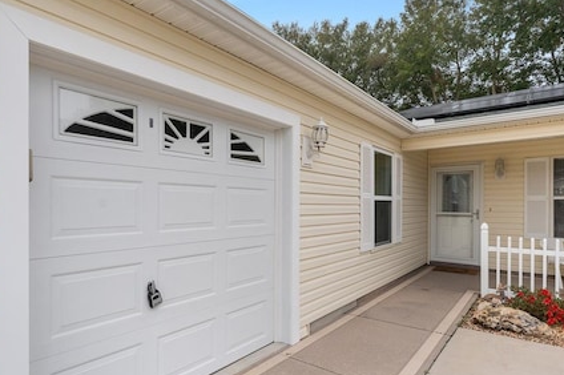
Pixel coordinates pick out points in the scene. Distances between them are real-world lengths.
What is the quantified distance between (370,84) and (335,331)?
13.1m

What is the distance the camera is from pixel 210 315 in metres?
2.82

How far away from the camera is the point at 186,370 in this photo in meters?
2.62

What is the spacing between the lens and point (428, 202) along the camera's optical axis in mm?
7540

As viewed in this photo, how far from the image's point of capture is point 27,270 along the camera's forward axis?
65.7 inches

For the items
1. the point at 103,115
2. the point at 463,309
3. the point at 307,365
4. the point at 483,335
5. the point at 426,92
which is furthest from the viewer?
the point at 426,92

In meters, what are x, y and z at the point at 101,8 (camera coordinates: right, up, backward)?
(-1.04, 1.03, -2.08)

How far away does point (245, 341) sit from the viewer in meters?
3.16

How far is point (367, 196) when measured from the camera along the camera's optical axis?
195 inches

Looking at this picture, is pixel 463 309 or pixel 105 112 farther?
pixel 463 309

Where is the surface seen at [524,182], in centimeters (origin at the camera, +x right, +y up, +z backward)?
(456, 7, -655)

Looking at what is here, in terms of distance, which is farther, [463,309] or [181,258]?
[463,309]

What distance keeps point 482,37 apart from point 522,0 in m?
1.47

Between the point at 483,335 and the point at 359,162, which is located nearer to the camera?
the point at 483,335

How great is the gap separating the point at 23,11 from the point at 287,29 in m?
14.9

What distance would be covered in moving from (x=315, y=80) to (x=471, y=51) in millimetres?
12335

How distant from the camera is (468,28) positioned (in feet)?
43.1

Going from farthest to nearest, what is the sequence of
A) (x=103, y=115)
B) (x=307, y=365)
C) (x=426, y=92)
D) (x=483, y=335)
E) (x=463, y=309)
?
(x=426, y=92) > (x=463, y=309) > (x=483, y=335) > (x=307, y=365) > (x=103, y=115)

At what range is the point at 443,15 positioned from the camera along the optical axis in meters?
13.5

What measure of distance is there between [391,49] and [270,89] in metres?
13.0

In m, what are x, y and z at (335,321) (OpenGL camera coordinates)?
(0.66, -1.64, -4.15)

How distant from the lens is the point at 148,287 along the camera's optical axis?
237 centimetres

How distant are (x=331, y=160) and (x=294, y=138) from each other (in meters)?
0.81
